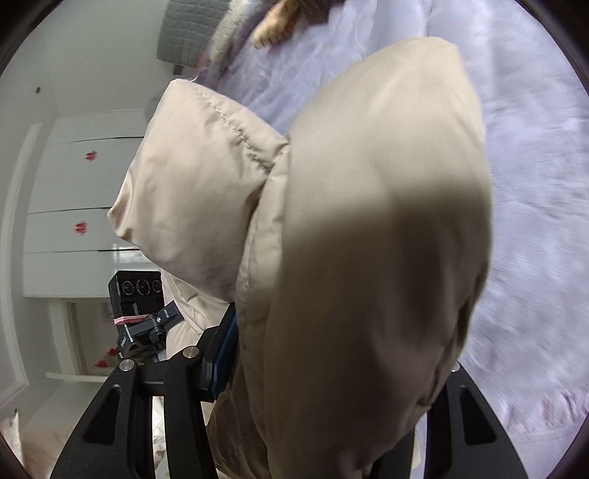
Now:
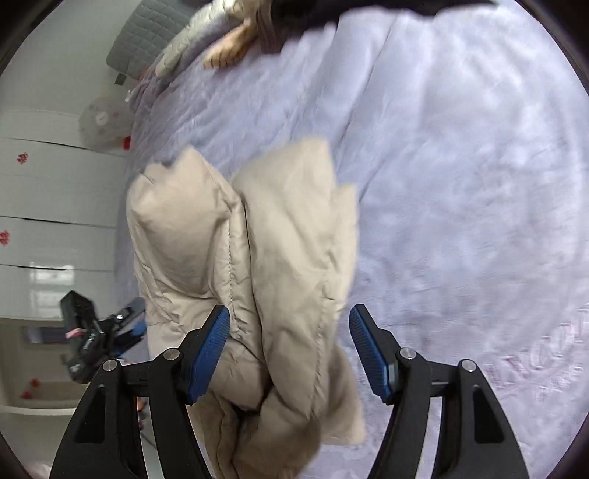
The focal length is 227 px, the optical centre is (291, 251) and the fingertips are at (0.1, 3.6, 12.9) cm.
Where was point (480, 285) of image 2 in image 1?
[559, 301]
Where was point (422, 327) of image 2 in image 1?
[494, 341]
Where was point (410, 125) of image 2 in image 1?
[485, 89]
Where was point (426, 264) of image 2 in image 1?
[508, 266]
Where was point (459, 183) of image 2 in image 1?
[546, 166]
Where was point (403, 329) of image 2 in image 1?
[474, 340]
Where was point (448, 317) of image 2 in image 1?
[522, 335]
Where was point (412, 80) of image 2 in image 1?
[474, 34]
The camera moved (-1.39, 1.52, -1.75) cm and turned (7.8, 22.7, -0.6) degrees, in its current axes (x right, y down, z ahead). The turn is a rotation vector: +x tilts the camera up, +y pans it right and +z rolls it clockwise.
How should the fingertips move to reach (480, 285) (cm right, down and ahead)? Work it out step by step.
Match in image 1: (559, 301)
Lens distortion: too large to triangulate
Depth by eye: about 11.4 cm
Right of the camera: about 13.0 cm
Down from the camera: about 2.4 cm
From the fingertips = (right, down, depth) - fingertips = (13.0, 2.4, 11.4) - (0.1, 3.6, 12.9) = (12.9, -1.2, -1.5) cm
Between the fingers? no
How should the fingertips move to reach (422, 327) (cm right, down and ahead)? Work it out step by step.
Match in image 1: (494, 341)
Lens distortion: too large to triangulate
Depth by eye: about 13.5 cm
Right of the camera: about 9.3 cm
Down from the camera: about 5.4 cm
From the fingertips = (right, down, depth) - fingertips = (9.3, 5.4, 13.5) - (0.1, 3.6, 12.9) = (9.2, 1.8, 0.6) cm
Between the fingers? no
